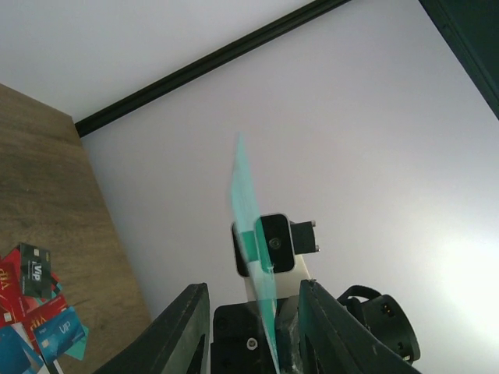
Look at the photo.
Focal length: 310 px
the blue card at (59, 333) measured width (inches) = 2.1
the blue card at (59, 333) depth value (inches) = 18.0
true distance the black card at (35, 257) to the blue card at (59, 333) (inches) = 4.9
